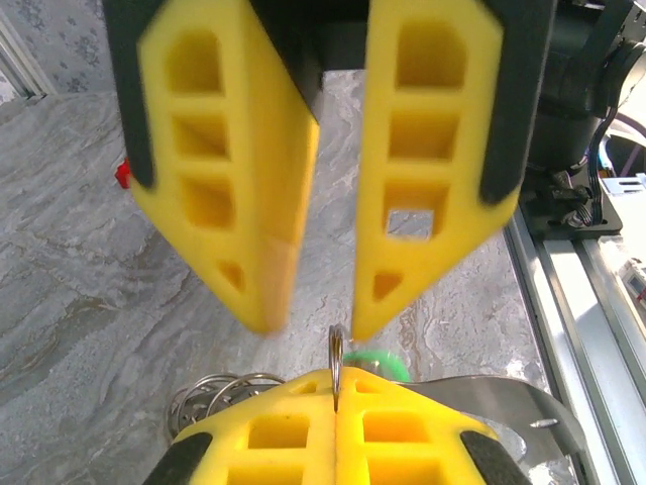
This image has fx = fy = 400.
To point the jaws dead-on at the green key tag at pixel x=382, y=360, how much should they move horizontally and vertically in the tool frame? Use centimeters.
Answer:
It's 3.4 cm right and 11.8 cm down in the gripper's frame.
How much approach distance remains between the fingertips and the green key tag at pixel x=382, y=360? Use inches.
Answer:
Around 5.6 in forward.
